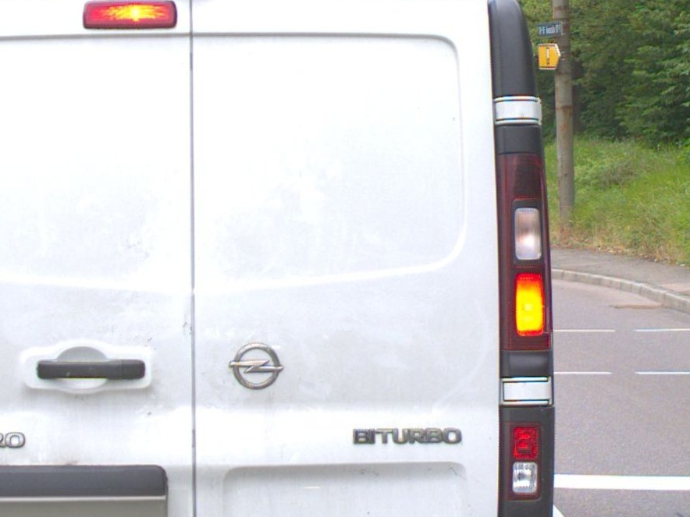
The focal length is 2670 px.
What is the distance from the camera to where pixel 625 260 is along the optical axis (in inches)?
1301

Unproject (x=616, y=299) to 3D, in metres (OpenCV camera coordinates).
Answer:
(2.73, 0.41, 27.05)

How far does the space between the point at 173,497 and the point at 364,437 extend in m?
0.49

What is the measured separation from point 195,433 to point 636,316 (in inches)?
718

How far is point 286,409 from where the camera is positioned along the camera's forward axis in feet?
21.6

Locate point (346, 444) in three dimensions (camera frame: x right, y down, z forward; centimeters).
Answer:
(0, 45, 657)

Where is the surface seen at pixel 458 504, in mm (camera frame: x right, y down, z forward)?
(280, 605, 6641)

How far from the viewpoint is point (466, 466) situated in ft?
21.7

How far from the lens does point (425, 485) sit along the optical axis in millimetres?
6595

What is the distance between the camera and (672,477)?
12794 mm

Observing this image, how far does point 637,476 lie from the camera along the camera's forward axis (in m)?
12.8

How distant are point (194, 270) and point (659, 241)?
26.9 m

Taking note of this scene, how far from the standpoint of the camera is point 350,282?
656 cm

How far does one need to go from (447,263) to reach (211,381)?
2.14 ft

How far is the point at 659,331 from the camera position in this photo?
880 inches

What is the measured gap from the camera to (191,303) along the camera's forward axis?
656 cm
